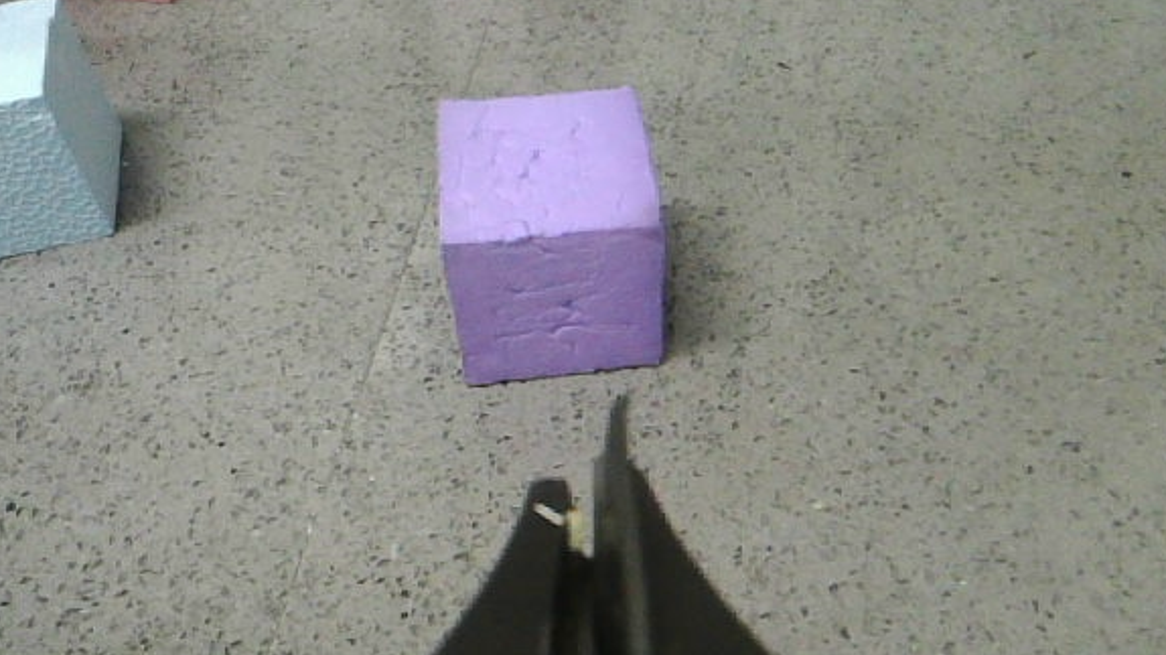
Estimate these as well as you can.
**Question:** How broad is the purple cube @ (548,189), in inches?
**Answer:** Just about 2 inches.

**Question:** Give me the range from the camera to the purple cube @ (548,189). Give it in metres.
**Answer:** Around 0.26 metres.

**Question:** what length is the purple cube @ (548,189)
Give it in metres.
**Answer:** Best guess, 0.08 metres.

